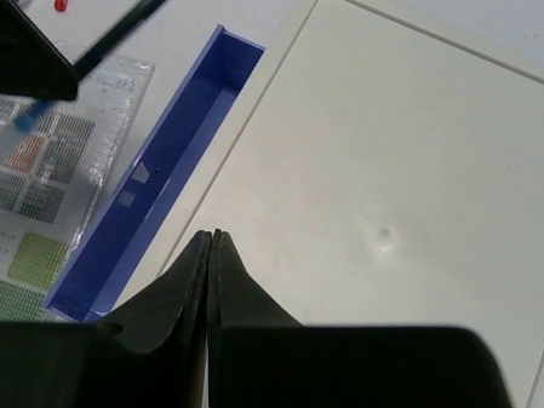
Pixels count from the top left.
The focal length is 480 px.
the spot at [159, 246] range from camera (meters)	0.206
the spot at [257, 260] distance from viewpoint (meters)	0.205
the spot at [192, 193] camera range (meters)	0.213
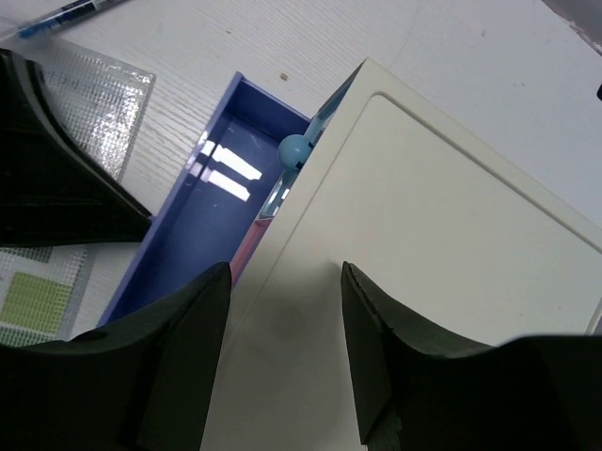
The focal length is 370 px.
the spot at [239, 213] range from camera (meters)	0.300
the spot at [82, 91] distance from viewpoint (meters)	0.270
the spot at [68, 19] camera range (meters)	0.263
